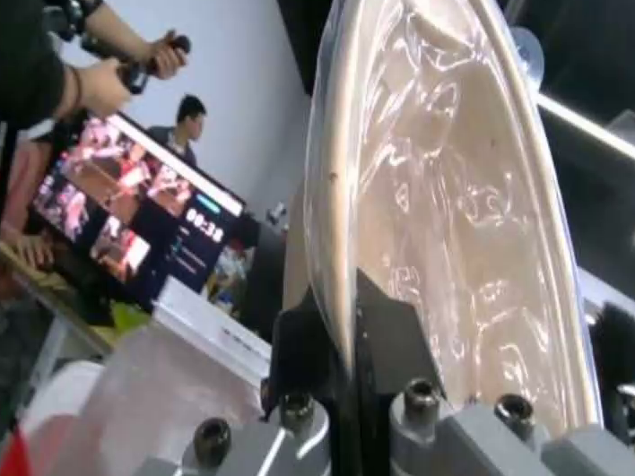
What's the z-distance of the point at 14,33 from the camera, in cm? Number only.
61

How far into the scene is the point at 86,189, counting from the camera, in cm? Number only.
135

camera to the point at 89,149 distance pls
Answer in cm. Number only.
138

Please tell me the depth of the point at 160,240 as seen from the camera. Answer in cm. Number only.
130

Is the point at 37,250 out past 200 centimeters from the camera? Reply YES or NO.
NO.

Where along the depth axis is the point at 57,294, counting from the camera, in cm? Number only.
127

